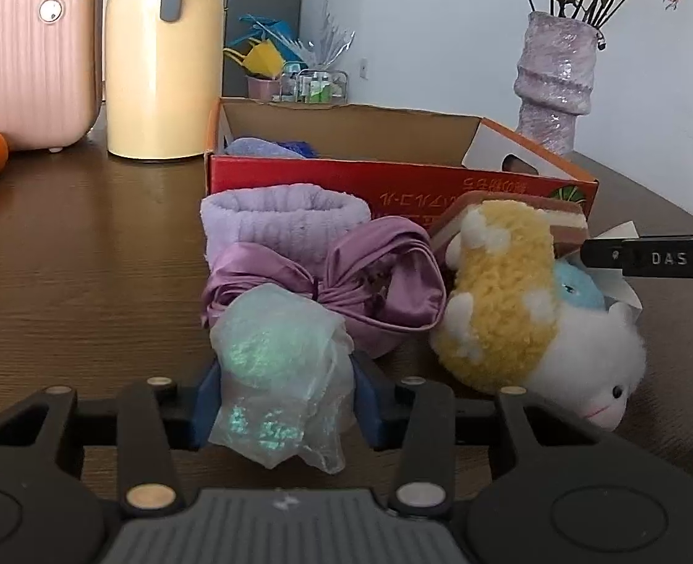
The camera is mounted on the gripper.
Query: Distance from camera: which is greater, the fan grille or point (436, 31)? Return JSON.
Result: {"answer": null}
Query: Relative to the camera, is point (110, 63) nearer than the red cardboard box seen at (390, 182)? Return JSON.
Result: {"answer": false}
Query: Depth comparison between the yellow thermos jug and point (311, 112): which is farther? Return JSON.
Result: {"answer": "point (311, 112)"}
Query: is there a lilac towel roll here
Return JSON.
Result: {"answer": true}
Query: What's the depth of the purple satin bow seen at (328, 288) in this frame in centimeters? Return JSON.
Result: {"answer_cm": 22.8}
